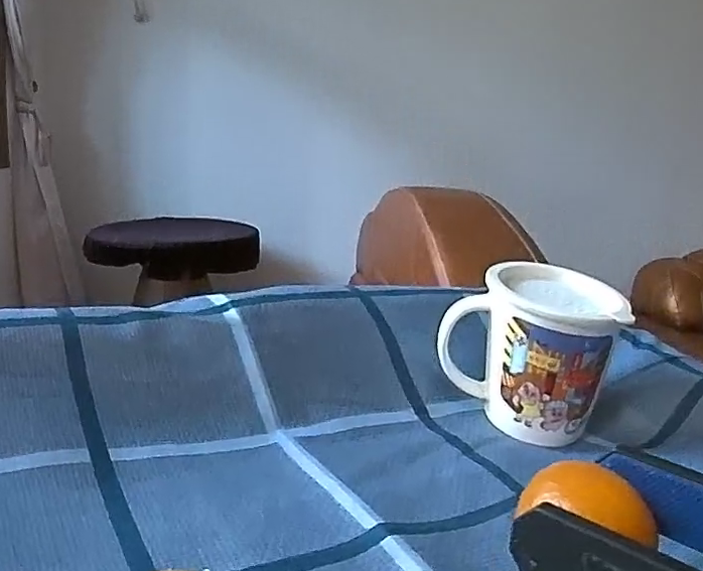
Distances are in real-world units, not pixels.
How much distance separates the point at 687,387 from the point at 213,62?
2.317 meters

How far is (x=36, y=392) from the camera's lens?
0.997 feet

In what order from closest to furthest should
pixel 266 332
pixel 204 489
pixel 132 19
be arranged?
pixel 204 489 → pixel 266 332 → pixel 132 19

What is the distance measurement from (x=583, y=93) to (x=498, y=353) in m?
2.396

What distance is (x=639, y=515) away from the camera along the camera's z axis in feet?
0.431

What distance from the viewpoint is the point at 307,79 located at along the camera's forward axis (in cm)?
239.7

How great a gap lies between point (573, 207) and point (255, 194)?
1.328 m

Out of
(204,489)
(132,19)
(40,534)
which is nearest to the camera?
(40,534)

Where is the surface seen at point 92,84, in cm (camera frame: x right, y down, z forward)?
(-100.0, -89.6, 235.5)

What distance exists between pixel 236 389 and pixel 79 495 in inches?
4.80

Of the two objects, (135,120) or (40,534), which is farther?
(135,120)

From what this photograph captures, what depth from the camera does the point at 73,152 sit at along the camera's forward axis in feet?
7.918

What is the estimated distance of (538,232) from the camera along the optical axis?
2555 mm

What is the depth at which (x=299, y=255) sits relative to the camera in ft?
8.417

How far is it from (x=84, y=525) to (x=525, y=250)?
4.082 feet

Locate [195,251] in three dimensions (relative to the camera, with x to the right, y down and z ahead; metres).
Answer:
(-0.504, -0.119, 2.012)

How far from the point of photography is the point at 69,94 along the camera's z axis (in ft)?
7.732

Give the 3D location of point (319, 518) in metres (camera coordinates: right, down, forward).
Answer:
(-0.012, 0.105, 0.269)

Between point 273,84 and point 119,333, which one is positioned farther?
point 273,84

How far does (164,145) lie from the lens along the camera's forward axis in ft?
7.996

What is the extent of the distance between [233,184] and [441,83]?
0.950 meters

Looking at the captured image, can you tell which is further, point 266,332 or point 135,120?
point 135,120

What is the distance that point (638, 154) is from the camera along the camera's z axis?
2477 mm
